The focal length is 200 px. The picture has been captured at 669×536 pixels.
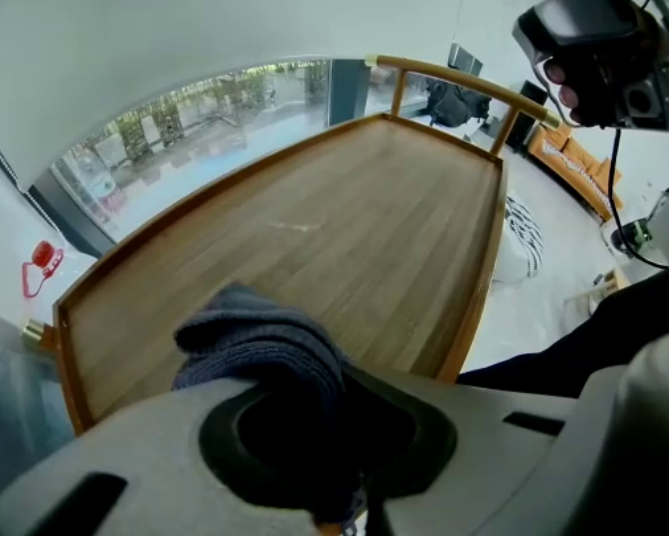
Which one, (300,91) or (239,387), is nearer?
(239,387)

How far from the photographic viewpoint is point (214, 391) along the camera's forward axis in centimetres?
6.5

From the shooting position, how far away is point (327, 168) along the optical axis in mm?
255

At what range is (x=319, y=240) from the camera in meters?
0.187

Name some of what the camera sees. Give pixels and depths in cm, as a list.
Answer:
- bunched cloth (257, 339): 8.6 cm

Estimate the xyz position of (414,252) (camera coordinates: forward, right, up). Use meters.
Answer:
(0.185, 0.077, 0.015)

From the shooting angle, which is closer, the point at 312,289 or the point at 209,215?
the point at 312,289

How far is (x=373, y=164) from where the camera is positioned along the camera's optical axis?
0.885 feet

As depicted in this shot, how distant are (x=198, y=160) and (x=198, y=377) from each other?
0.667 meters

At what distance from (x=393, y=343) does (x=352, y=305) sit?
0.041 metres

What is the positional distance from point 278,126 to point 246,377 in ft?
2.596

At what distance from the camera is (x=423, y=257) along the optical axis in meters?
0.182

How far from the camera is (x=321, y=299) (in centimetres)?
15.4

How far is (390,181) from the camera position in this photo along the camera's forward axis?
0.248m

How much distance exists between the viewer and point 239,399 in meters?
0.063

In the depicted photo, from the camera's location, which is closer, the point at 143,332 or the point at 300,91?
the point at 143,332

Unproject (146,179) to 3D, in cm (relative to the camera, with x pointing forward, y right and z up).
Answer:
(39.7, -52.9, 25.0)

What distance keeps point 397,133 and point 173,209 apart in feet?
1.337
